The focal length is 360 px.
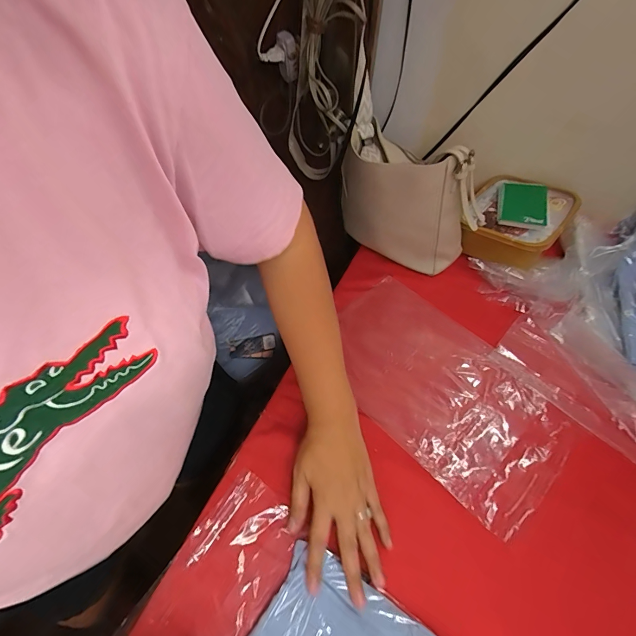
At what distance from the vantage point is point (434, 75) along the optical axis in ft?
2.218

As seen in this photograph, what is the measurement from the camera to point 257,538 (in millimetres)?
423

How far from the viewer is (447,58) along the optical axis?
636mm

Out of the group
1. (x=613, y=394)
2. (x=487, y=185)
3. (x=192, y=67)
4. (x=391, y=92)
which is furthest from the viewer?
(x=487, y=185)

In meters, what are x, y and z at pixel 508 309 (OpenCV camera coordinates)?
(0.328, -0.014, 0.615)

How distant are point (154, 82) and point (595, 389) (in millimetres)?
649

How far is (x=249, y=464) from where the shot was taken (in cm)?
47.2

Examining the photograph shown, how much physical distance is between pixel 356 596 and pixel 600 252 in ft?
2.122

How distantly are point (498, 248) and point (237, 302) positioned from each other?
2.023ft

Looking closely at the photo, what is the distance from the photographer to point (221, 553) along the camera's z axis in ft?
1.361

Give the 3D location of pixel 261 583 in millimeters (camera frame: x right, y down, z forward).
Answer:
(-62, 294, 396)

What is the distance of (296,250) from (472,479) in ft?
1.187

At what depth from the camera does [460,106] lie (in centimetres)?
67.9

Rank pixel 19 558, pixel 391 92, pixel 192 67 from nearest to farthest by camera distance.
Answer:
pixel 192 67 → pixel 19 558 → pixel 391 92

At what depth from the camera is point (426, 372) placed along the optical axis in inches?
21.64

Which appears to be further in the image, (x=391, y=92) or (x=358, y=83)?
(x=391, y=92)

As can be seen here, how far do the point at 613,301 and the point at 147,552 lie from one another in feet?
4.271

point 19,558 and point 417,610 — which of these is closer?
point 19,558

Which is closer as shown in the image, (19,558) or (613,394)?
(19,558)

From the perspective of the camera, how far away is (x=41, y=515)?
9.01 inches

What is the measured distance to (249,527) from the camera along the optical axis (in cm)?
42.8

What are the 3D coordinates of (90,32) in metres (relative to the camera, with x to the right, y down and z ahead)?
(-0.103, -0.129, 0.162)

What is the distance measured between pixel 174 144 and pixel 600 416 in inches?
23.86
